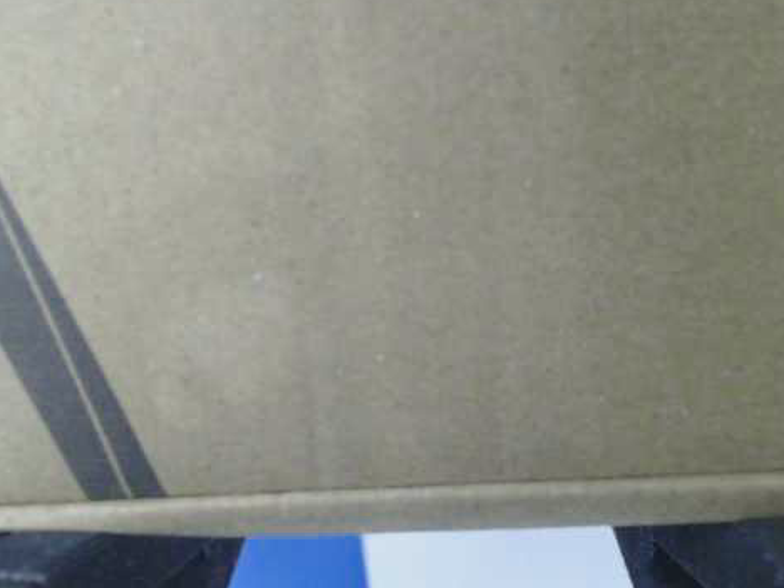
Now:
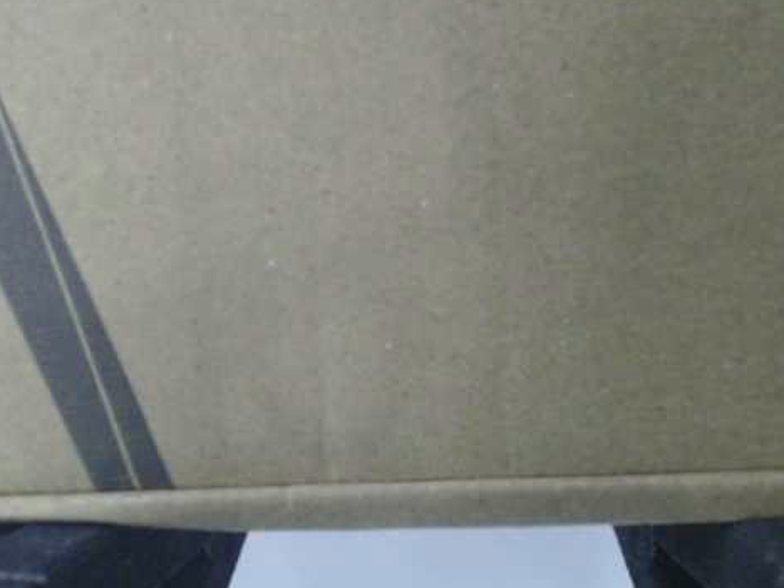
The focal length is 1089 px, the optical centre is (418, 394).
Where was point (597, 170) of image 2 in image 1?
moved
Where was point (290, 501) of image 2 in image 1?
moved
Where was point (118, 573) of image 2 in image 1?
on the gripper
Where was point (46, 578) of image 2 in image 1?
on the gripper
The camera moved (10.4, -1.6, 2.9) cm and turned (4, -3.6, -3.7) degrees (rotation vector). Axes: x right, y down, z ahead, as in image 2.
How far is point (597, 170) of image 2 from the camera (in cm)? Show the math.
In image 1: it moved, so can't triangulate
Depth ≈ 9.1 cm
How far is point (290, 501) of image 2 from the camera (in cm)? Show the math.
In image 1: it moved, so can't triangulate
Depth ≈ 10.5 cm
